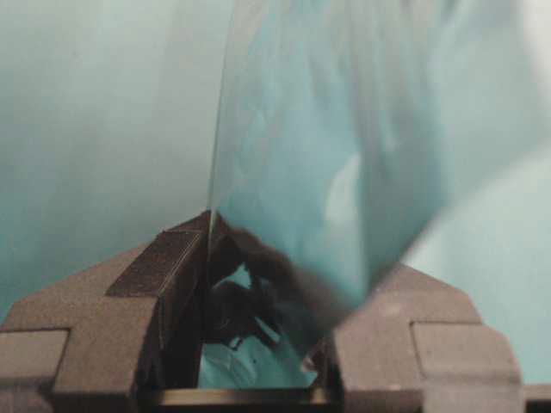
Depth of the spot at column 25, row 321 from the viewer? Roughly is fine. 81 millimetres
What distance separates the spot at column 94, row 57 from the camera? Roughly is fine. 212 millimetres
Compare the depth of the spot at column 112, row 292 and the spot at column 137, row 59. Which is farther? the spot at column 137, row 59
